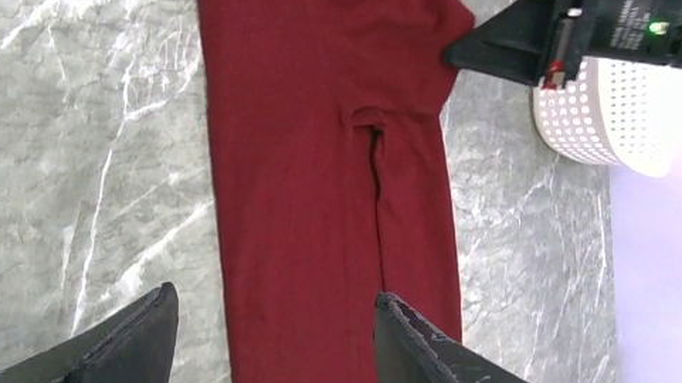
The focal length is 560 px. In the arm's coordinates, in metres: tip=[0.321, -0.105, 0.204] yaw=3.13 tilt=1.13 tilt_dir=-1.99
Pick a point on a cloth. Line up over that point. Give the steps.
Cloth: pixel (331, 12)
Where the gripper would land: (54, 293)
Offset right in the picture: about 0.185 m
Offset up in the picture: about 0.213 m
Picture right, in the arm's axes = (cos(yaw), sin(yaw)) = (cos(3.13), sin(3.13)) = (-1.000, 0.012)
Picture up, in the arm's axes = (-sin(yaw), cos(yaw)) = (-0.012, -1.000)
Move = offset right * picture right + offset up * picture up = 0.185 * (-1.000, 0.012) + 0.213 * (-0.012, -1.000) = (-0.188, -0.211) m
Target = tip + move = (0.321, -0.105) + (-0.188, -0.211) = (0.133, -0.316) m
Length of the move = sqrt((-0.188)^2 + (-0.211)^2) = 0.283 m
Lined up to begin with (within 0.02 m)? 0.283 >= 0.02, so no
